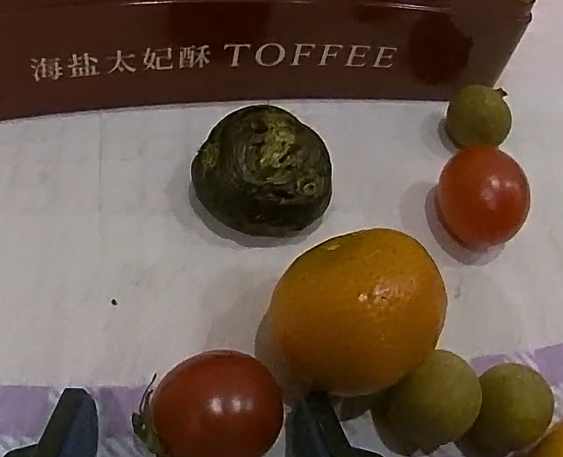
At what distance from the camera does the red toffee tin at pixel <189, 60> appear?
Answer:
roughly 163 millimetres
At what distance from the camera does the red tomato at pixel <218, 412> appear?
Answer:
roughly 102 millimetres
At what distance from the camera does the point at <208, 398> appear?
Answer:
roughly 103 millimetres
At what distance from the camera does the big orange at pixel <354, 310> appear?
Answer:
roughly 108 millimetres
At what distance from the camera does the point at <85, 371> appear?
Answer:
roughly 124 millimetres
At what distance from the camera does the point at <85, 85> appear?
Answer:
roughly 160 millimetres
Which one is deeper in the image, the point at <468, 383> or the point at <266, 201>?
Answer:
the point at <266, 201>
